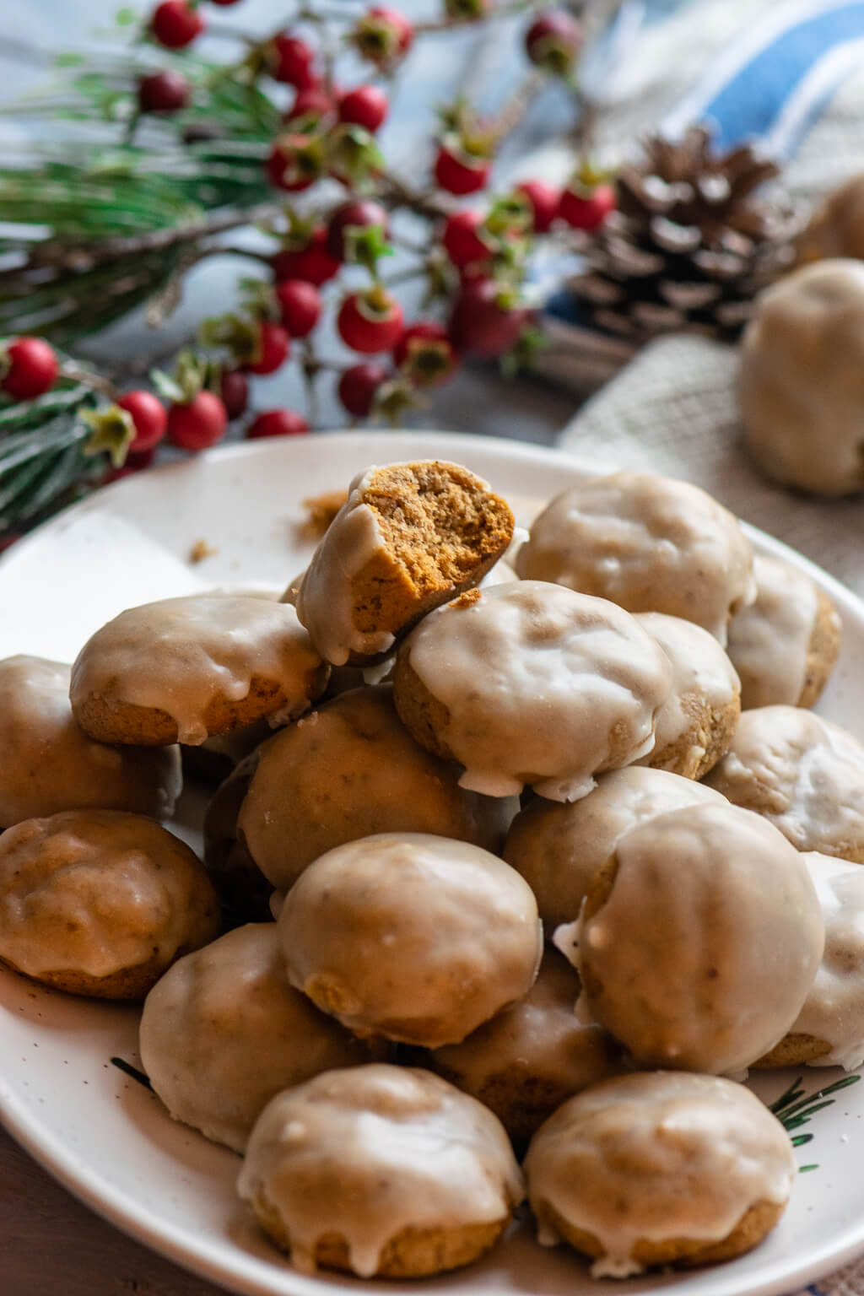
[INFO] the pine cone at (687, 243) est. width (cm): 5.2
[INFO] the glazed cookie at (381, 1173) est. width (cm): 4.3
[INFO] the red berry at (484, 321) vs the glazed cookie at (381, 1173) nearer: glazed cookie
